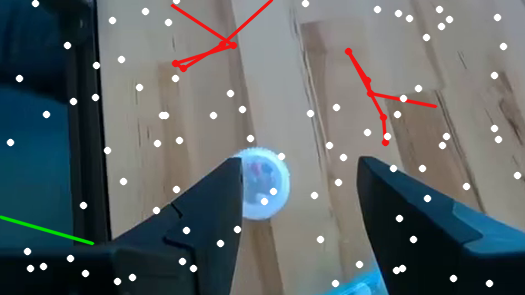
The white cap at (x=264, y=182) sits 4.5 inches from the gripper's fingertips.
